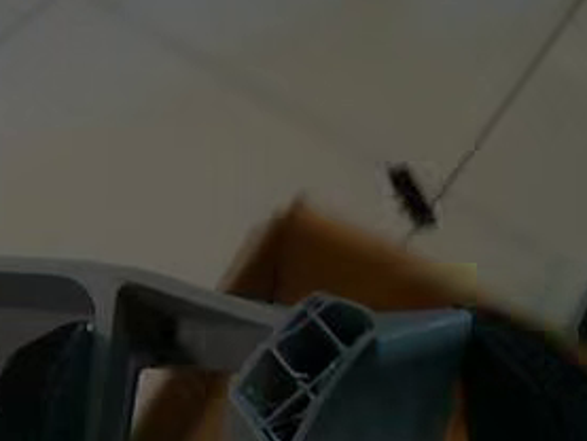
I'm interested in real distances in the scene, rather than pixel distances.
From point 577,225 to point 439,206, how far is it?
0.149 m

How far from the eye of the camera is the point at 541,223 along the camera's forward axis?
0.964 m

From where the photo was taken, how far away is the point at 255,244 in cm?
69.1

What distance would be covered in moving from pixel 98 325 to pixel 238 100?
90.6cm

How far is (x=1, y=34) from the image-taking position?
102.4 cm

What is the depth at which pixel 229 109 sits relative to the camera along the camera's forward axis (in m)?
0.999

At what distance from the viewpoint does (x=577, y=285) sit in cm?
92.9

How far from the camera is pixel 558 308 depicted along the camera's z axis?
2.990 feet

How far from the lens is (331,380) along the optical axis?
0.282ft

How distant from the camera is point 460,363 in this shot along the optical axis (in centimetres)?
10.4

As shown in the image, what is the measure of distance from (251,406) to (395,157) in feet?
2.990

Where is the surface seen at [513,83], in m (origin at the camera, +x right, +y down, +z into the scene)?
(0.262, -0.163, 1.069)

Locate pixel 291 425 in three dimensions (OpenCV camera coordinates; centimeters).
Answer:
(0.0, 2.1, 8.8)

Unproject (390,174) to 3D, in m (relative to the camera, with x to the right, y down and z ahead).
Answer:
(0.106, -0.049, 0.974)

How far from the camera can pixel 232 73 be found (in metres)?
1.028
